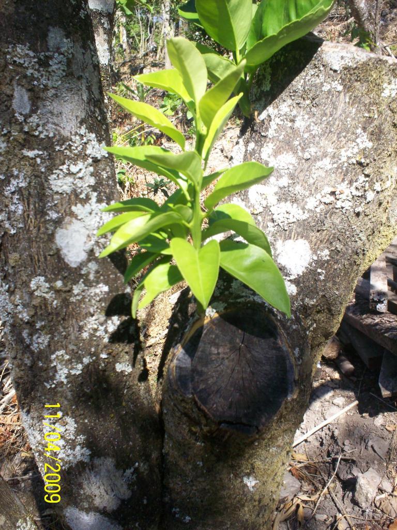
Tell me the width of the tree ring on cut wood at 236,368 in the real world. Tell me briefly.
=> The tree ring on cut wood at 236,368: about 10.3 cm.
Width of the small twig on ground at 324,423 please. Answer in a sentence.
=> My estimate is 0.9 cm.
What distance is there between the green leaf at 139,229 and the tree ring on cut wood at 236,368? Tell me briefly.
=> approx 15.0 cm
